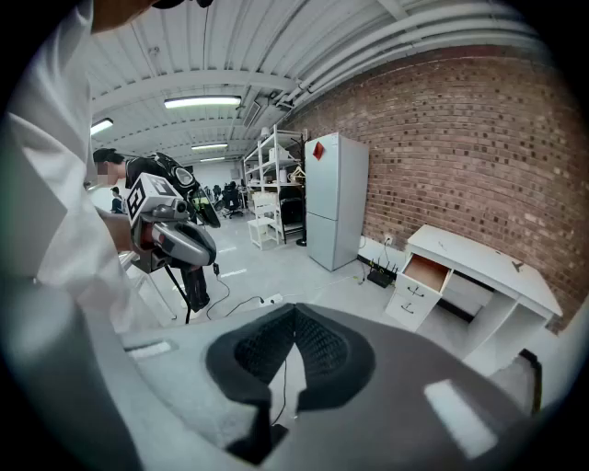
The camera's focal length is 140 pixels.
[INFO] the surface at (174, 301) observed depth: 1.25 meters.
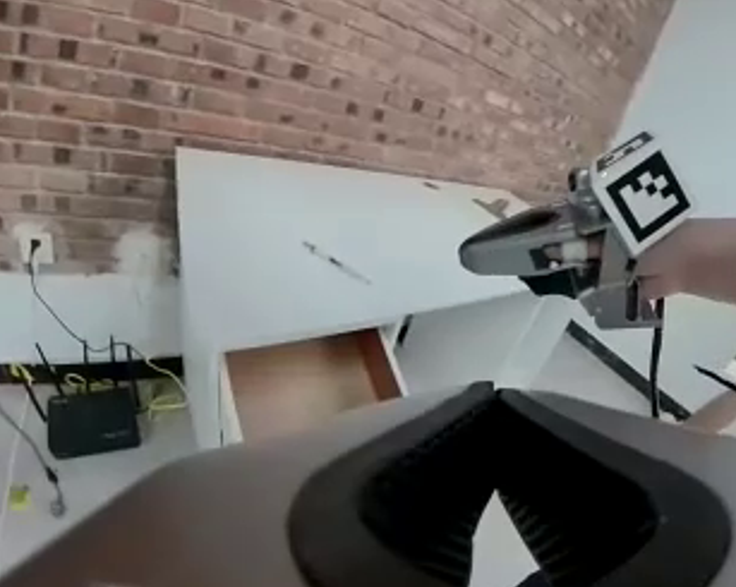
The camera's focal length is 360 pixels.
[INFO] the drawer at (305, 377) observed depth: 0.73 meters.
